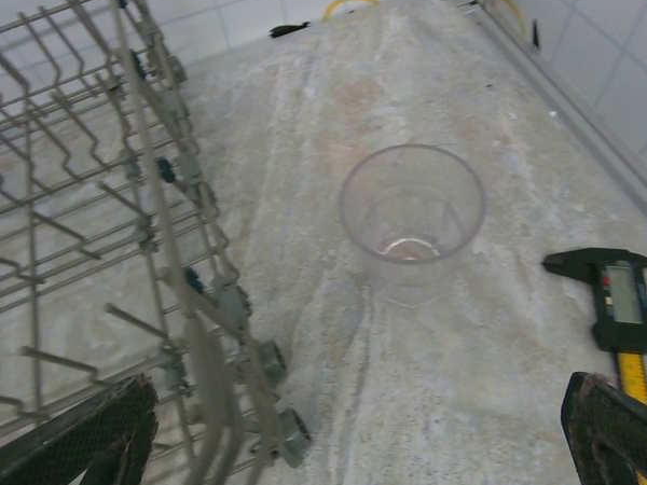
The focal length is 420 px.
you're the gripper. is the black digital caliper at column 615, row 296 less than 4.5 in from your fingertips? Answer in JSON.
Answer:
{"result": false}
